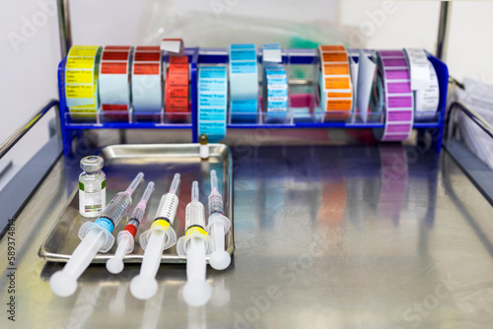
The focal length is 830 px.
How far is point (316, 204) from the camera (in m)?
0.909
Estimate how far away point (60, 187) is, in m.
0.942
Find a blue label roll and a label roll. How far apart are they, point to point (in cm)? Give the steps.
Blue label roll: at (244, 83), depth: about 99.7 cm
Label roll: at (394, 96), depth: about 101.3 cm
Offset across the image: about 18.5 cm
Depth offset = 101.3 - 99.7 = 1.6 cm
Distance = sqrt(offset across the image^2 + depth offset^2) = sqrt(18.5^2 + 1.6^2) = 18.6 cm
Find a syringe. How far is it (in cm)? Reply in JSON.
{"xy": [93, 241], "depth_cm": 77.4}
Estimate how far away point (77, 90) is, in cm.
98.7
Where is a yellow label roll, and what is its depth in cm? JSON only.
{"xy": [82, 81], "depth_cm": 98.7}
